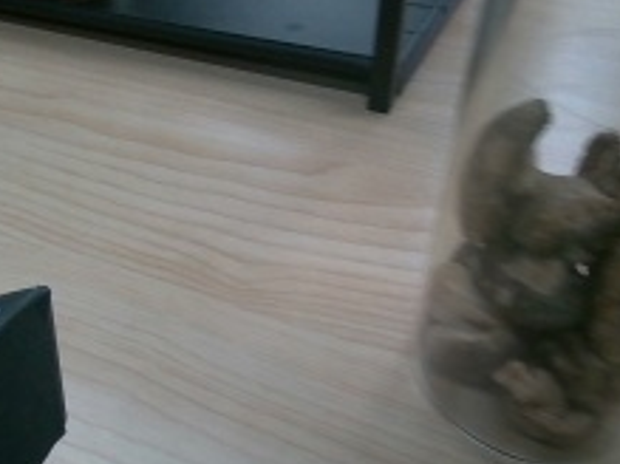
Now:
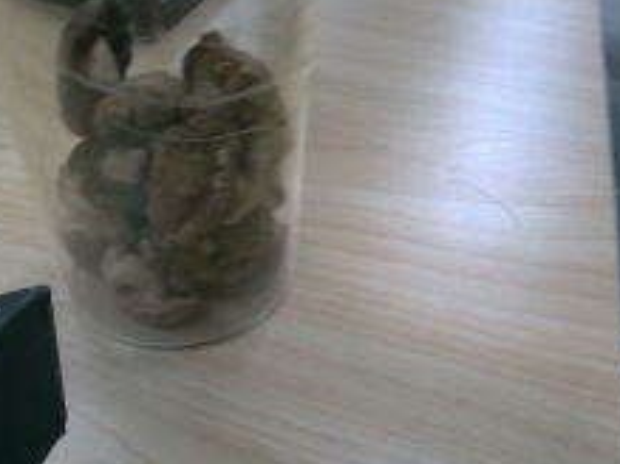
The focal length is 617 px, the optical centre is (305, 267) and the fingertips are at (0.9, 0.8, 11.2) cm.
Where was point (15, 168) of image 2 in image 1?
[314, 254]
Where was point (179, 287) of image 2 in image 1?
[598, 409]
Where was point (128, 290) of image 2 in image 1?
[534, 405]
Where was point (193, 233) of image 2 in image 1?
out of view
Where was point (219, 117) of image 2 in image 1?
out of view
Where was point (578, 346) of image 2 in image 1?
out of view
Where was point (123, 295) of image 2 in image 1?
[530, 410]
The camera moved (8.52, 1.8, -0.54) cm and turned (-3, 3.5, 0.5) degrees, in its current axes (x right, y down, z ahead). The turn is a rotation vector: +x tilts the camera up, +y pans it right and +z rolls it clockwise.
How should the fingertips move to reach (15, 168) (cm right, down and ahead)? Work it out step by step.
Match in image 1: (314, 254)
Lens distortion: small
Without the rotation = (314, 254) rotated by (3, -3.5, -0.5) degrees = (276, 222)
Disparity in x = 276 - 15 = 261 px
Pixels from centre = 276 - 305 = -29 px
Depth = (focal length * move right - pixels from centre * move ahead) / disparity = (617 * 8.52 - (-29) * (-0.54)) / 261 = (5256.84 - 15.66) / 261 = 5241.18 / 261 = 20.1 cm
Right of the camera = (x - centre x) * depth / focal length = (15 - 305) * 20.1 / 617 = -9.4 cm
Down from the camera = (y - centre y) * depth / focal length = (168 - 267) * 20.1 / 617 = -3.2 cm
Offset = (right, down, depth) - fingertips = (-9.4, -3.2, 20.1) - (0.9, 0.8, 11.2) = (-10.3, -4.0, 8.9) cm
Between the fingers? no
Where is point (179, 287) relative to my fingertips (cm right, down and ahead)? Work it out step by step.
Match in image 1: (598, 409)
Lens distortion: small
Without the rotation = (598, 409) rotated by (3, -3.5, -0.5) degrees = (551, 370)
Disparity in x = 551 - 179 = 372 px
Pixels from centre = 551 - 305 = 246 px
Depth = (focal length * move right - pixels from centre * move ahead) / disparity = (617 * 8.52 - 246 * (-0.54)) / 372 = (5256.84 - (-132.84)) / 372 = 5389.68 / 372 = 14.5 cm
Right of the camera = (x - centre x) * depth / focal length = (179 - 305) * 14.5 / 617 = -3.0 cm
Down from the camera = (y - centre y) * depth / focal length = (287 - 267) * 14.5 / 617 = 0.5 cm
Offset = (right, down, depth) - fingertips = (-3.0, 0.5, 14.5) - (0.9, 0.8, 11.2) = (-3.9, -0.3, 3.3) cm
Between the fingers? no
